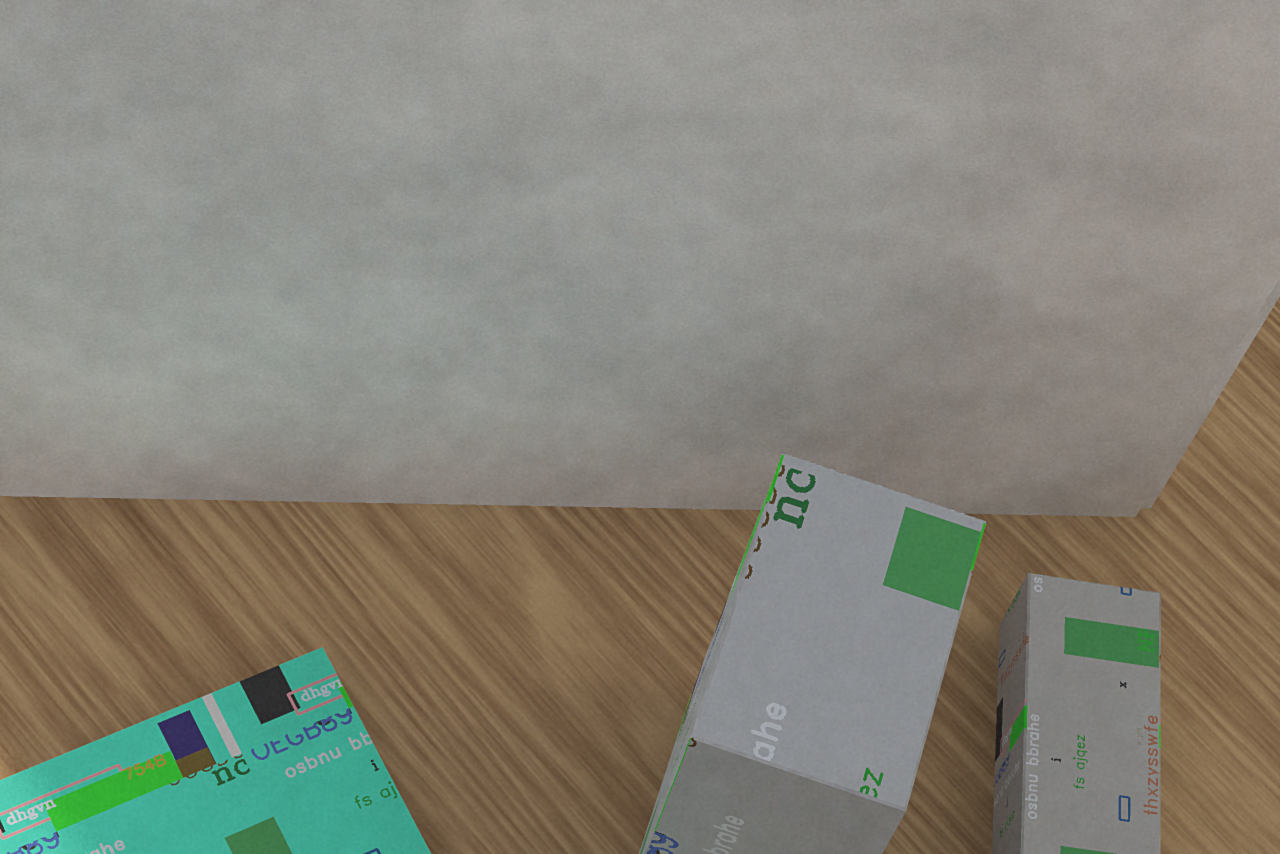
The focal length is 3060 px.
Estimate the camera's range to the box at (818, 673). 0.866 m
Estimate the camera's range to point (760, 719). 0.857 m
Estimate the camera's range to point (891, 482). 1.080 m
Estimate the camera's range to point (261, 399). 1.005 m
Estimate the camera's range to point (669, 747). 1.041 m
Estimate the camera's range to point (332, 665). 1.038 m
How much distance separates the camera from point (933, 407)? 1.035 m
